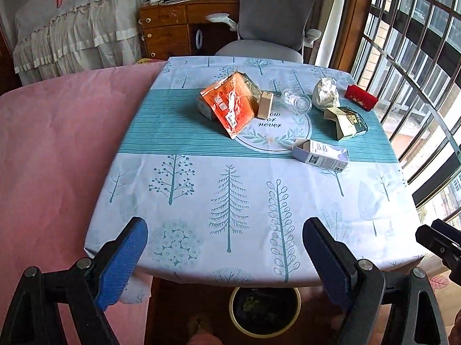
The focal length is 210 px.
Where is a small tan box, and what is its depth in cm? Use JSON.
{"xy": [265, 104], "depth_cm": 43.4}
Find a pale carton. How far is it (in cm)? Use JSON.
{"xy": [320, 154], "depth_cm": 36.5}
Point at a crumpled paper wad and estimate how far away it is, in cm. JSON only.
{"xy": [326, 92], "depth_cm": 45.3}
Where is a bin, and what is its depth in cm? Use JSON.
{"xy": [265, 309], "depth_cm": 69.9}
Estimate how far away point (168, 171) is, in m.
0.384
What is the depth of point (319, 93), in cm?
45.6
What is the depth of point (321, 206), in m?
0.338
